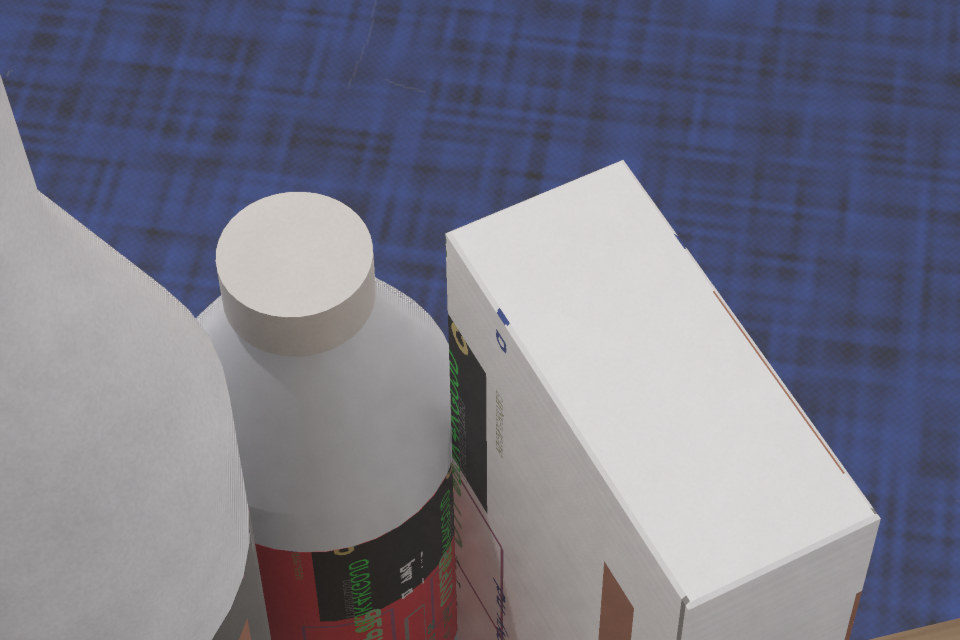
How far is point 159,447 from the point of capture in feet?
1.194

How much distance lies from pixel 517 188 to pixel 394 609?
0.570 feet

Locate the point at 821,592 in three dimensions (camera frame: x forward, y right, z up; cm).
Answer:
(40.5, 5.9, -4.7)

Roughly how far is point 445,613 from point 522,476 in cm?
9.8

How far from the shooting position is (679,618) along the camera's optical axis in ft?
1.278

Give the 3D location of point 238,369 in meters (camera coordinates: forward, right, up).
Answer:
(0.460, -0.047, -0.010)

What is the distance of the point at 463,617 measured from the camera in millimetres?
542

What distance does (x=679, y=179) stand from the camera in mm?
651

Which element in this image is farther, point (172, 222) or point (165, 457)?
point (172, 222)

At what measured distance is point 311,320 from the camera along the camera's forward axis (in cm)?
44.1

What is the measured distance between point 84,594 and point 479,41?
1.140 feet

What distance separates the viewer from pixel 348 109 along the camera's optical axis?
0.667 metres

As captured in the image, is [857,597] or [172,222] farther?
[172,222]

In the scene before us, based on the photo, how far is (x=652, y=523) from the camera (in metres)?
0.392

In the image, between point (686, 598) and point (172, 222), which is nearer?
point (686, 598)

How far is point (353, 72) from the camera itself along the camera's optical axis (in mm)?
675

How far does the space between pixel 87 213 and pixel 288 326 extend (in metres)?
0.218

